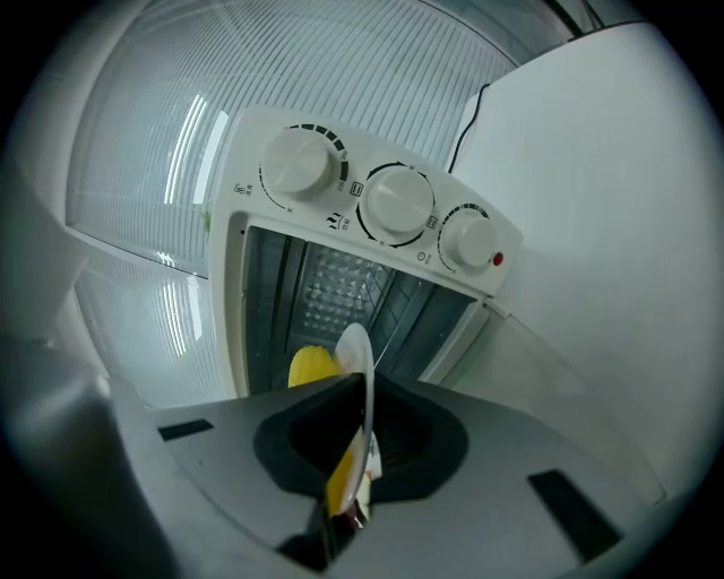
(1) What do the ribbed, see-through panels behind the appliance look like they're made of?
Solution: They look like clear ribbed plastic or glass.
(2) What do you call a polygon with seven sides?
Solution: A heptagon
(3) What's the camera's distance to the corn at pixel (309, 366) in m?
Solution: About 0.144m.
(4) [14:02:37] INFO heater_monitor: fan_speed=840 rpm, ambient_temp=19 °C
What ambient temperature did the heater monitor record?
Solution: The ambient temperature recorded was 19 °C.
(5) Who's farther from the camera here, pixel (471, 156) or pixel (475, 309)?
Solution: Pixel (471, 156).
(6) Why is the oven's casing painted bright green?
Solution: It isn't green; it's white.
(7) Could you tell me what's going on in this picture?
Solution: A gripper is holding a thin white disc-like item, with something yellow beside it, in front of a white countertop oven. The oven has a row of dials across its front, and ribbed translucent panels stand behind it. The view is rounded, with dark corners, as if through a fisheye lens.
